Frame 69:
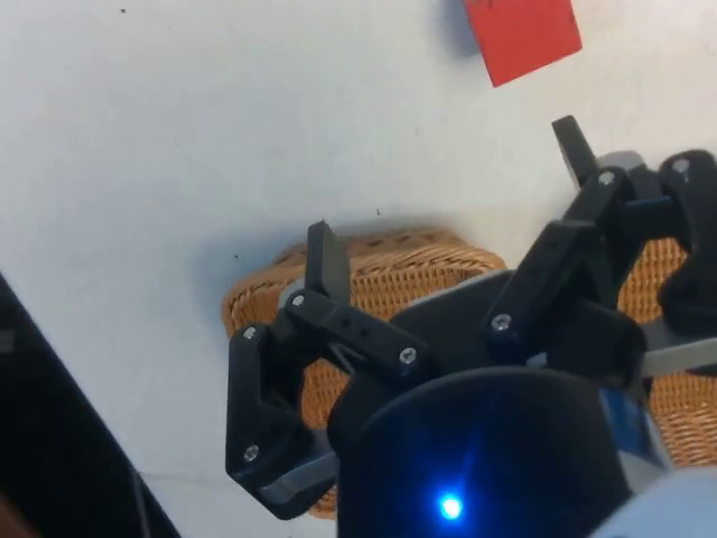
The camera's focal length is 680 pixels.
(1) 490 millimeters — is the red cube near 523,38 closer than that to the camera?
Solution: yes
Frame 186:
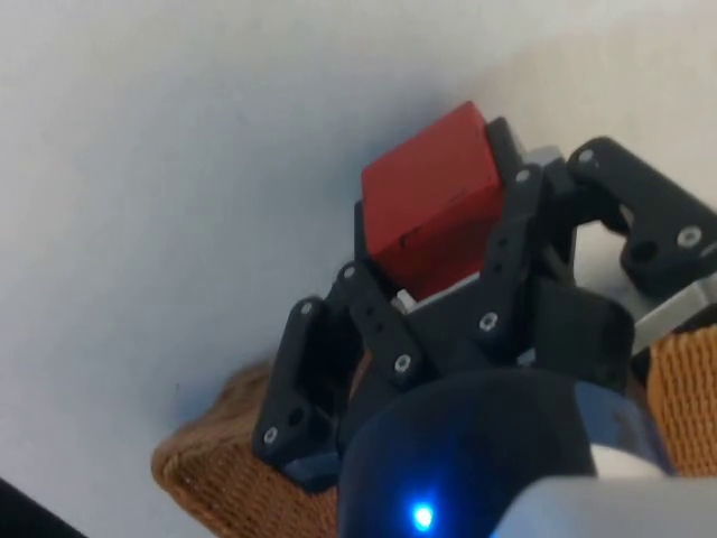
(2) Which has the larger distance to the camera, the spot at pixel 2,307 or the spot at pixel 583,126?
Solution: spot at pixel 2,307
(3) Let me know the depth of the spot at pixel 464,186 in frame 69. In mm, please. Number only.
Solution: 472
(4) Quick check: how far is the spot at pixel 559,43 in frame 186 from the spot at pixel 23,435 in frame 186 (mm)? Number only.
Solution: 418
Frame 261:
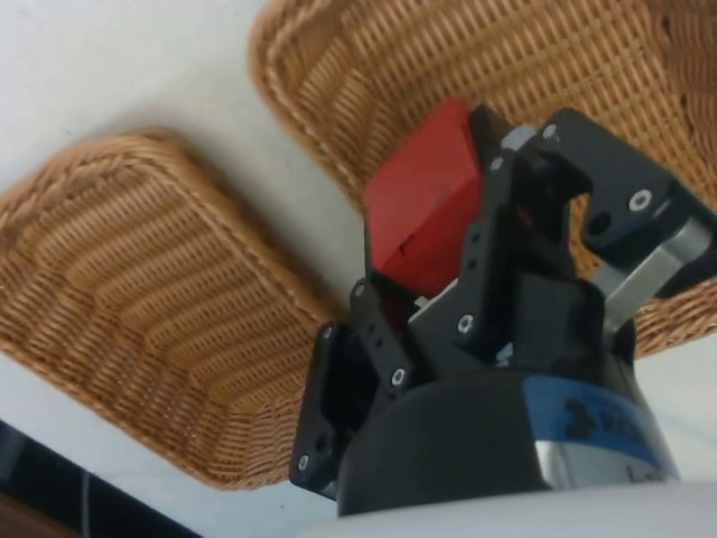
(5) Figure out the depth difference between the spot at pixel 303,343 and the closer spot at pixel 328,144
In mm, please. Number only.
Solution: 185
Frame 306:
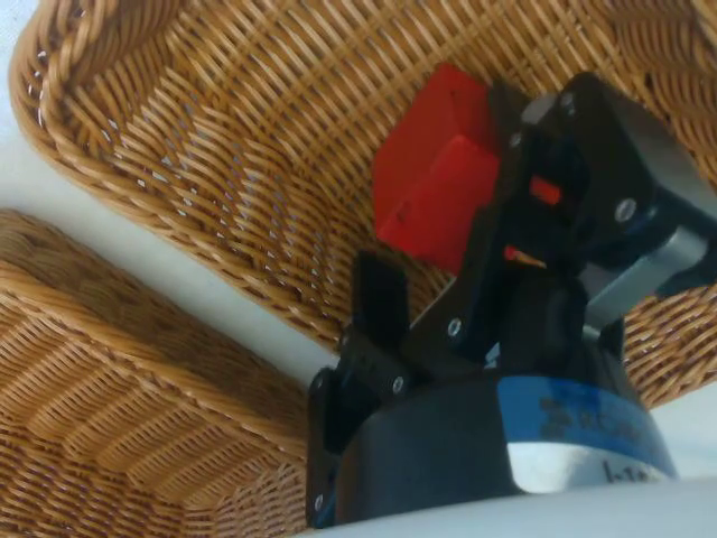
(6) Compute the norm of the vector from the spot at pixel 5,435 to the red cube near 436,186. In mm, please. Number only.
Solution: 325
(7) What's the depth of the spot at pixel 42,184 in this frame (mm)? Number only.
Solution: 304
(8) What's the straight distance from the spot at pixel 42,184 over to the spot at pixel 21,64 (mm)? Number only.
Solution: 119
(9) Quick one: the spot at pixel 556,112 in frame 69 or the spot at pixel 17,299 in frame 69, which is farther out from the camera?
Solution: spot at pixel 17,299 in frame 69
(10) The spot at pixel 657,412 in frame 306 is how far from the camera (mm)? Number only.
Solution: 434
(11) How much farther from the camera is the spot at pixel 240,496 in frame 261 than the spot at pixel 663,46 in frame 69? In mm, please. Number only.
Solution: 286
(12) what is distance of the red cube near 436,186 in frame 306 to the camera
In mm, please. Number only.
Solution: 219
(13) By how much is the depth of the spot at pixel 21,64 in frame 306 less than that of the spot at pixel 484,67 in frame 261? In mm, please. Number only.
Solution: 150
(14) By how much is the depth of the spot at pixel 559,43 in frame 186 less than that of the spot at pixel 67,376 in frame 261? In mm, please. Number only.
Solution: 190
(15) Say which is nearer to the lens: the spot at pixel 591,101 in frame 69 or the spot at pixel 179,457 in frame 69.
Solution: spot at pixel 591,101 in frame 69
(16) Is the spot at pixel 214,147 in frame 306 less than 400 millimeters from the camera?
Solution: yes
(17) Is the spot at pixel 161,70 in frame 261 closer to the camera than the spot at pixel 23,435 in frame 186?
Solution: yes
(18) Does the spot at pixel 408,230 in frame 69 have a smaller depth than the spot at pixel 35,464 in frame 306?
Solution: no
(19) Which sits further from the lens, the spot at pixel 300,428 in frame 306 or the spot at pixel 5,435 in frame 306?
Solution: spot at pixel 5,435 in frame 306
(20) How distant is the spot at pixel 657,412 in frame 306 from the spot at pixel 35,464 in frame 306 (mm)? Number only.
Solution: 387
